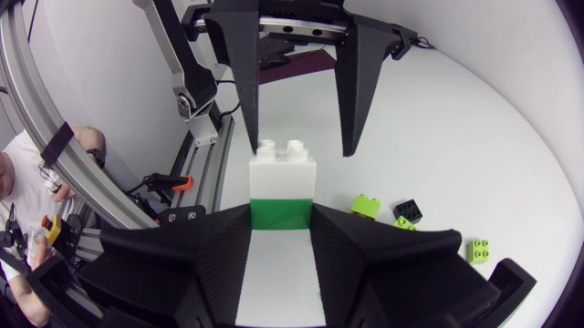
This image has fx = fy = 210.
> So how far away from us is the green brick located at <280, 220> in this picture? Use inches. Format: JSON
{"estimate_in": 4.2}
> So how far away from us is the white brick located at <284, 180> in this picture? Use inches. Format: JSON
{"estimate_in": 4.1}
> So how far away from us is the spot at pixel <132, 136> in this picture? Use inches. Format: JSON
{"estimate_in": 46.5}
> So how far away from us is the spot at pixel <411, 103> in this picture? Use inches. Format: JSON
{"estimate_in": 17.0}
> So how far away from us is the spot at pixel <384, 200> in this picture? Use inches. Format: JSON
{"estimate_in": 11.0}
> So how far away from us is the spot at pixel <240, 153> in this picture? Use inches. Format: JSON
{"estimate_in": 16.8}
